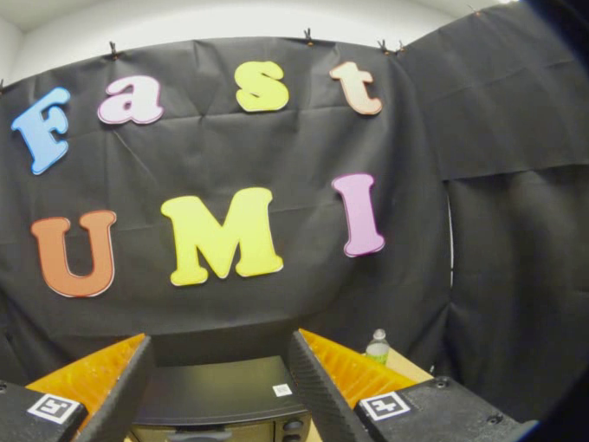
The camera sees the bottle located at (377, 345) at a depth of 62.3 centimetres.
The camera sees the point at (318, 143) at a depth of 97.2 centimetres.
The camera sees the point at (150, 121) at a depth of 78.9 centimetres.
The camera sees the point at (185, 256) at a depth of 78.1 centimetres.
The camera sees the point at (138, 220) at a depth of 74.7 centimetres.
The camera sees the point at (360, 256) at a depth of 95.8 centimetres.
